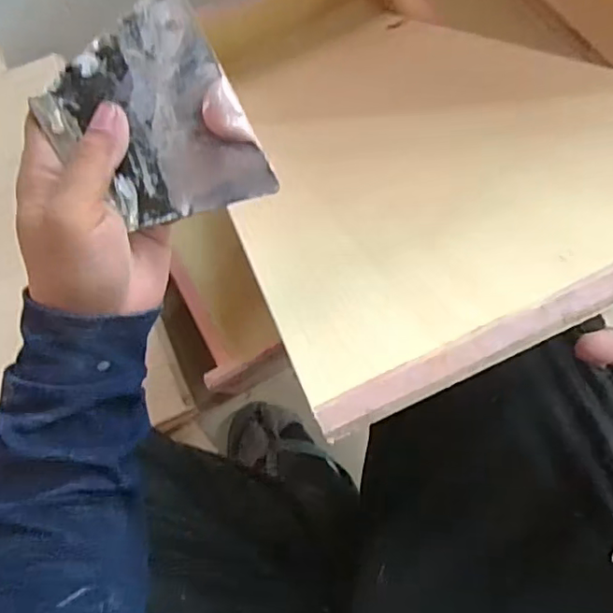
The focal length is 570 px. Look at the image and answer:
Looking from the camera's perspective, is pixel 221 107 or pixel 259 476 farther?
pixel 259 476

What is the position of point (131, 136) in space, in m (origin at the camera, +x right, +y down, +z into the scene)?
(-0.091, -0.088, 0.299)

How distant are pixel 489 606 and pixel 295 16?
2.426ft

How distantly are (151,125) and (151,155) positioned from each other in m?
0.015

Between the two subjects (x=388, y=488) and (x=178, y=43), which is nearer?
(x=178, y=43)

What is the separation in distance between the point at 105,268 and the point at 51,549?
5.97 inches

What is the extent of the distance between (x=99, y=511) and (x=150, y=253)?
5.96 inches

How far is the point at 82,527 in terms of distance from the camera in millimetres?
325

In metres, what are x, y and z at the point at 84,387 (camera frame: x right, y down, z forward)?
(-0.127, 0.046, 0.330)

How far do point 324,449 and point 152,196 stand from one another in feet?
0.700

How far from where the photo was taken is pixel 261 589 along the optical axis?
373 millimetres

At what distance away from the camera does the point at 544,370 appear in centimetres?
41.2

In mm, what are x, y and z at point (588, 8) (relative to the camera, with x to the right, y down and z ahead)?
(407, -430, 817)

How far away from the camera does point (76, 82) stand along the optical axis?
296 mm

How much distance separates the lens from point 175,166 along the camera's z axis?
0.300m

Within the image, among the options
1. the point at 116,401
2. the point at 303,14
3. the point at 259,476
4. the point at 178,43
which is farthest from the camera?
the point at 303,14

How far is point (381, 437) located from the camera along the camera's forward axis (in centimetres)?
41.8

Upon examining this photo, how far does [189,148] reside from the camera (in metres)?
0.295

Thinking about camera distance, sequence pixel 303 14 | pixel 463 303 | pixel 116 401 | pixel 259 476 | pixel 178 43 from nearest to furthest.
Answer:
pixel 178 43 → pixel 116 401 → pixel 259 476 → pixel 463 303 → pixel 303 14

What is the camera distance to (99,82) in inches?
11.61

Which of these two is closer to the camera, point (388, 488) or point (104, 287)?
point (104, 287)

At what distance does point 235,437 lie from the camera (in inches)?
15.54

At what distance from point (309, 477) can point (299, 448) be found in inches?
0.84
